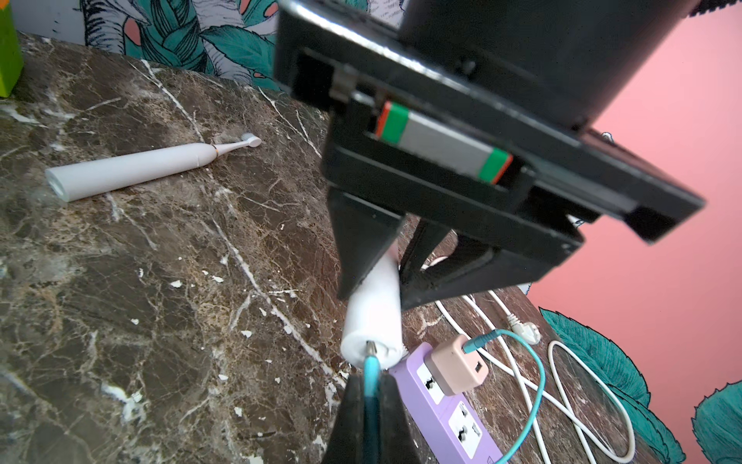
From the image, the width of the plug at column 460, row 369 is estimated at 50 mm.
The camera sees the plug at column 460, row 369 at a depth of 241 mm.
